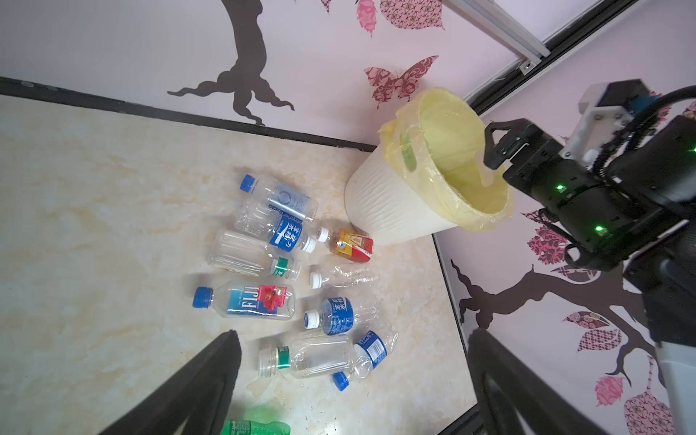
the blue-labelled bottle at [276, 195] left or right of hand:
Left.
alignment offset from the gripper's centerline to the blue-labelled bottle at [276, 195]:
Left: 6 inches and down: 5 inches.
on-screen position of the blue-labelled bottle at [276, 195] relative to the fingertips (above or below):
Above.
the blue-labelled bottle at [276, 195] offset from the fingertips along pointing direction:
16 inches.
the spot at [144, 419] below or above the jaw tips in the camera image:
Below.
